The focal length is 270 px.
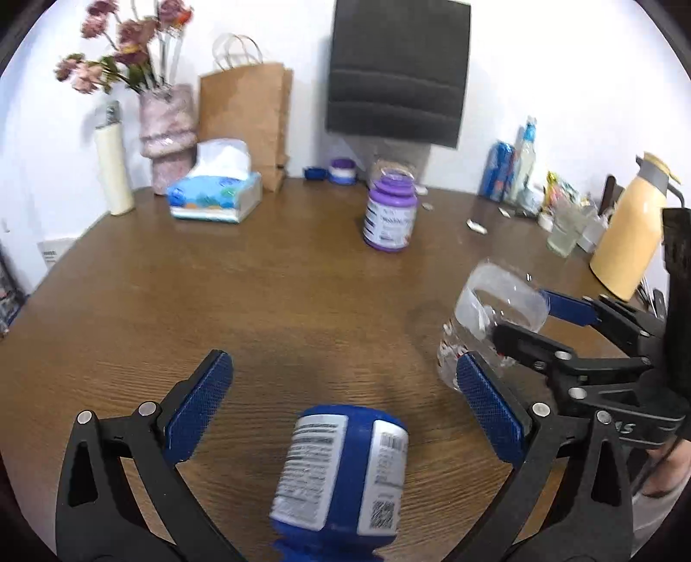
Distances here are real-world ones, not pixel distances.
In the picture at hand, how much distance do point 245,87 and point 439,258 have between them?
469 millimetres

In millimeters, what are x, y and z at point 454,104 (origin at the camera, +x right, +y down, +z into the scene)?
(204, -314, 385)

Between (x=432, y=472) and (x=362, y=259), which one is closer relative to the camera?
(x=432, y=472)

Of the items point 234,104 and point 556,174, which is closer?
point 234,104

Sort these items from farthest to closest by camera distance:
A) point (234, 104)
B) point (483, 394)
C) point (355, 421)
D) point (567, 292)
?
point (234, 104) > point (567, 292) > point (355, 421) > point (483, 394)

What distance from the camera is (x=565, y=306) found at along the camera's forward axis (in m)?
0.148

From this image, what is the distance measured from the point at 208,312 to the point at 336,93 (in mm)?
403

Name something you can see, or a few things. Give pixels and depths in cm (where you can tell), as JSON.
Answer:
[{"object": "white label", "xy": [311, 472], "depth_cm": 9.2}, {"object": "yellow jug", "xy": [631, 234]}]

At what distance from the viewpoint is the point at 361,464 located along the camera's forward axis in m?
0.094

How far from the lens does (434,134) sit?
42.4 cm

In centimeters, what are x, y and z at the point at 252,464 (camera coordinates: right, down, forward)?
(-6.0, 12.3, 13.4)

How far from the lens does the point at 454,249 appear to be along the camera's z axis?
1.247 ft

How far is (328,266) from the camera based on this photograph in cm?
31.4

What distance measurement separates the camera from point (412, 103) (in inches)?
15.45

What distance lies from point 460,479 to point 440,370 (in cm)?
9.5

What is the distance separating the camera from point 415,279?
1.013 feet

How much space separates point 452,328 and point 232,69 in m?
0.573

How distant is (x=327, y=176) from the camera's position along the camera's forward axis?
0.572 m
